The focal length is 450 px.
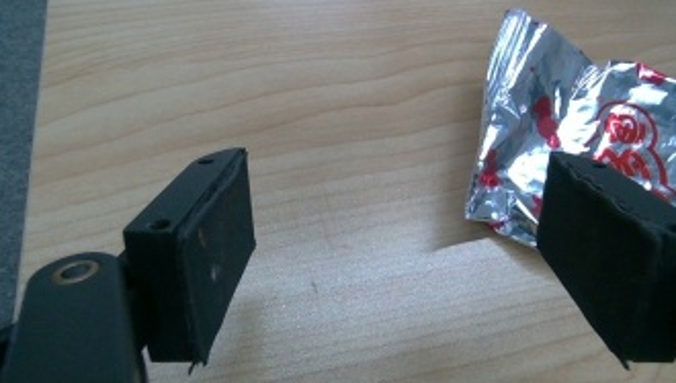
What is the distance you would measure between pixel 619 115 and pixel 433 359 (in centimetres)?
13.0

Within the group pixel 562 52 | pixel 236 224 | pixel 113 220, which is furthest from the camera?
pixel 562 52

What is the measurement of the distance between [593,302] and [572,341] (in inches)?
2.40

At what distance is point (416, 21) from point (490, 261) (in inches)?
4.80

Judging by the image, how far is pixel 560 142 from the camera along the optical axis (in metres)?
0.171

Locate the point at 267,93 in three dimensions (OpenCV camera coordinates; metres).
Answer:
(-0.027, -0.039, 0.176)

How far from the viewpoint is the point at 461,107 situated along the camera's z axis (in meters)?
0.183

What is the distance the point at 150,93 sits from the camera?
171 millimetres

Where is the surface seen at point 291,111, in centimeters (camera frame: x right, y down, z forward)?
(-1.7, -3.1, 17.3)

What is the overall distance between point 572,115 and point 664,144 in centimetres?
4.1

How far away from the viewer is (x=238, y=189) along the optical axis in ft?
0.320

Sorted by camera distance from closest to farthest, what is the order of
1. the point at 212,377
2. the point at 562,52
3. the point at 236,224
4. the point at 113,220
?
the point at 236,224 < the point at 212,377 < the point at 113,220 < the point at 562,52

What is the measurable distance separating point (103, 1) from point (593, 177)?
200 millimetres

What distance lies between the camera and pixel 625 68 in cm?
18.4

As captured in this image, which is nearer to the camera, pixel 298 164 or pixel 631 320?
pixel 631 320

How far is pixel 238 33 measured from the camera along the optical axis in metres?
0.191

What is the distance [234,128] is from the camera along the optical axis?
0.166 meters

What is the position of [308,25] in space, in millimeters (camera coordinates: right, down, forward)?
(-13, -74, 199)

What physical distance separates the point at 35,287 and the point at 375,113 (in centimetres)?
13.1

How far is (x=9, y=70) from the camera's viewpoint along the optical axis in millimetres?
1019

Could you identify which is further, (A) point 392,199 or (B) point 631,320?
(A) point 392,199

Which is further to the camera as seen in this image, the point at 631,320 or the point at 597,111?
the point at 597,111

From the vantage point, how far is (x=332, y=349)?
0.130 metres
